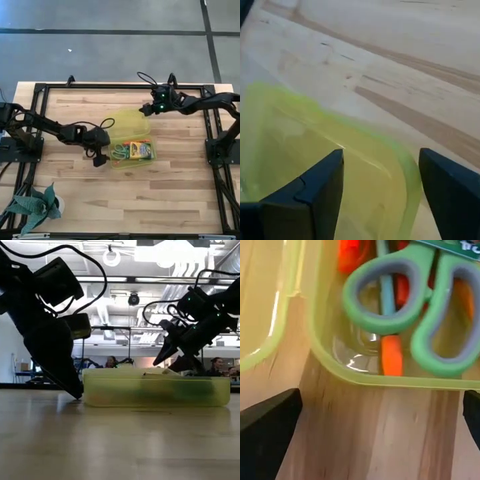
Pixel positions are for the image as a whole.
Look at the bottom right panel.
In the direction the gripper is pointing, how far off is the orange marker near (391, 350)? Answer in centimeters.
0.8
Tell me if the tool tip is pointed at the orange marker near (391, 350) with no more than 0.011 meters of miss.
no
